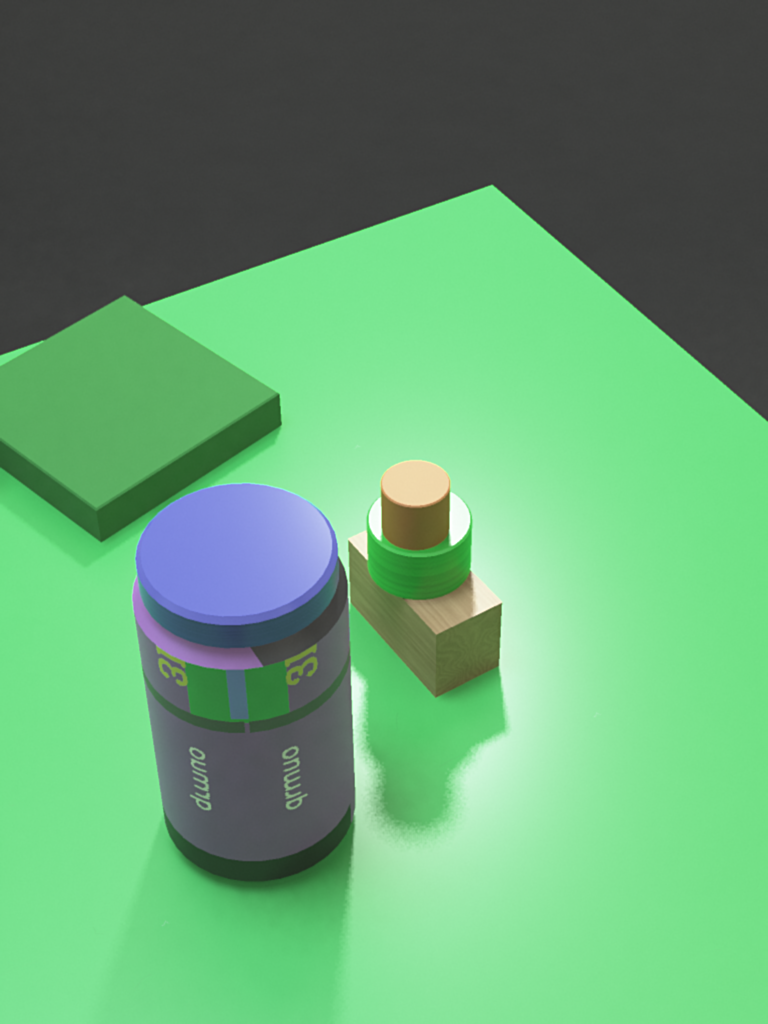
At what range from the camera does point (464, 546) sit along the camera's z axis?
2.428ft

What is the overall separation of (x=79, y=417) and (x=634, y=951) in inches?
14.25

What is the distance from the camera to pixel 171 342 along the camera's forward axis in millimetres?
902

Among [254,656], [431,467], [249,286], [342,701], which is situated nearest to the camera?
[254,656]

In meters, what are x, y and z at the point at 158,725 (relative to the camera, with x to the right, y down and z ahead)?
(-0.079, 0.075, 0.652)

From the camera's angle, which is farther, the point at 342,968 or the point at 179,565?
the point at 342,968

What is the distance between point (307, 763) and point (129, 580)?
190 mm

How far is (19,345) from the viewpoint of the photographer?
2.221 meters

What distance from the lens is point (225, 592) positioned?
1.988ft

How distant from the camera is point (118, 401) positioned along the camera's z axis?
86.9cm

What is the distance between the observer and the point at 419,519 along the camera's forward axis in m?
0.720

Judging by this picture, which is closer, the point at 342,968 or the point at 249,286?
the point at 342,968

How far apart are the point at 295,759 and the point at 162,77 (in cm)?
217.2

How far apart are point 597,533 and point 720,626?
75 millimetres

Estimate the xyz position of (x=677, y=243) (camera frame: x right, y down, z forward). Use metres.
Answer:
(0.373, -0.342, 2.360)

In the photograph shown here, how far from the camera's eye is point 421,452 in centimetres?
87.2

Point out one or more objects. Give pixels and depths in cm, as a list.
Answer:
- box (124,416): 86.1 cm
- cylinder (415,505): 71.5 cm

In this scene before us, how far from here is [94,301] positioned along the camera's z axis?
2284 millimetres
